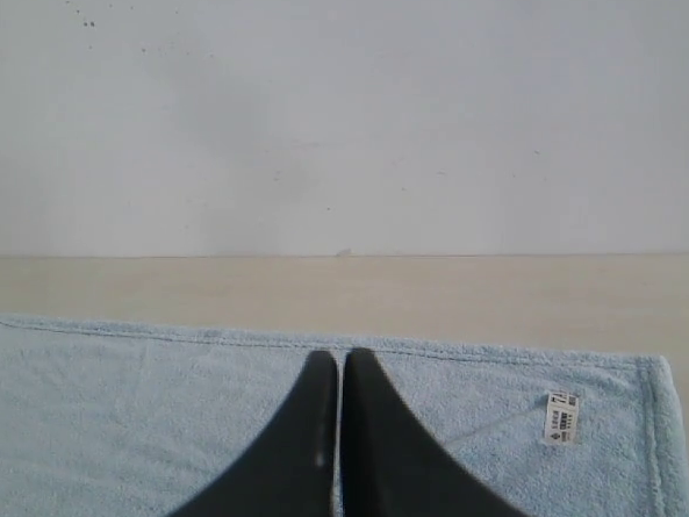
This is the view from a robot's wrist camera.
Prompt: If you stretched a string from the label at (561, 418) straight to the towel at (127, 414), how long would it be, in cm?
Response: Roughly 35.3 cm.

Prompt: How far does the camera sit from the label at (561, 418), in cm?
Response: Its depth is about 42.2 cm.

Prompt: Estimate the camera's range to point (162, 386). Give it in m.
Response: It's about 0.531 m away.

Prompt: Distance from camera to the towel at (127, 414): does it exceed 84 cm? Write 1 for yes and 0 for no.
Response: 0

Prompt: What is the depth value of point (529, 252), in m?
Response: That's 0.667 m.

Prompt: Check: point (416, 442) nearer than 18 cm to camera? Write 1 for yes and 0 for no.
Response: 1

